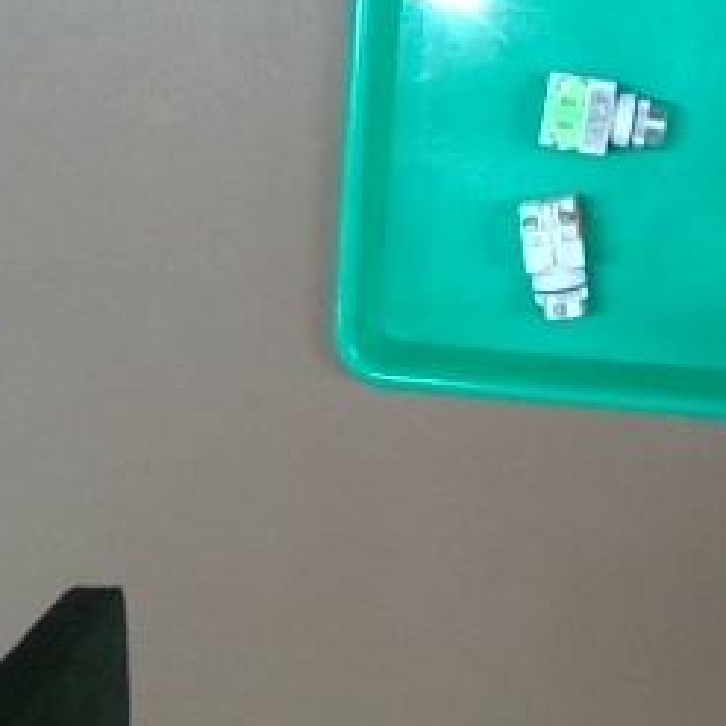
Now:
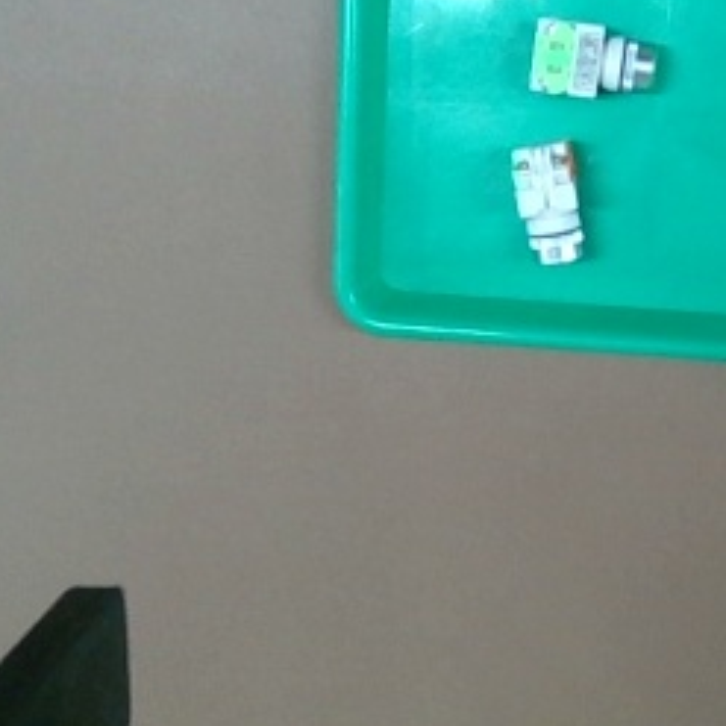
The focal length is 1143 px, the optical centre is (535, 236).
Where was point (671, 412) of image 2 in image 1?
[671, 468]
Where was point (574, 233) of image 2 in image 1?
[579, 289]
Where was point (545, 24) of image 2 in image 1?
[556, 79]
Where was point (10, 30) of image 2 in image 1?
[5, 68]
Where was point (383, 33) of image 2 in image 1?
[390, 83]
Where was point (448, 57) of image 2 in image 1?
[455, 107]
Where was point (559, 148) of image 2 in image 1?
[568, 204]
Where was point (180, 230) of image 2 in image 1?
[177, 275]
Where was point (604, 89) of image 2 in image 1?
[614, 146]
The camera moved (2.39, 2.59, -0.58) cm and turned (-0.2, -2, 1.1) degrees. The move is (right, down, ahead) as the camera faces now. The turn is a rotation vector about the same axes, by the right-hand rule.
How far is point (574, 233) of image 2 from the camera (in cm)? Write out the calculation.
Match in image 1: (579, 289)
Lens distortion: small
Corrected for the turn = (579, 289) rotated by (0.2, 2, -1.1) degrees = (620, 284)
Shift in y = 284 - 233 = 51 px
Pixels from centre = 284 - 236 = 48 px
Depth = (focal length · move down - pixels from centre · move ahead) / shift = (1143 · 2.59 - 48 · (-0.58)) / 51 = (2960.37 - (-27.84)) / 51 = 2988.21 / 51 = 58.6 cm
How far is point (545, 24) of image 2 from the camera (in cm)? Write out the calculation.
Match in image 1: (556, 79)
Lens distortion: small
Corrected for the turn = (556, 79) rotated by (0.2, 2, -1.1) degrees = (593, 74)
Shift in y = 74 - 24 = 50 px
Pixels from centre = 74 - 236 = -162 px
Depth = (focal length · move down - pixels from centre · move ahead) / shift = (1143 · 2.59 - (-162) · (-0.58)) / 50 = (2960.37 - 93.96) / 50 = 2866.41 / 50 = 57.3 cm
